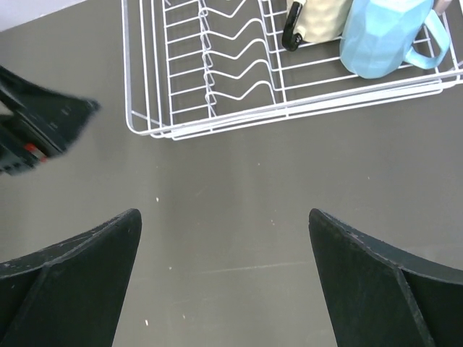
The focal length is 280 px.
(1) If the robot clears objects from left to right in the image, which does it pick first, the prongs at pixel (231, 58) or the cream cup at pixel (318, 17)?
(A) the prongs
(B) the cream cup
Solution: A
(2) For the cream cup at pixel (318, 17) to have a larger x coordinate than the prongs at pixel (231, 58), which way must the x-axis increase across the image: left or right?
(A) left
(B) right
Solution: B
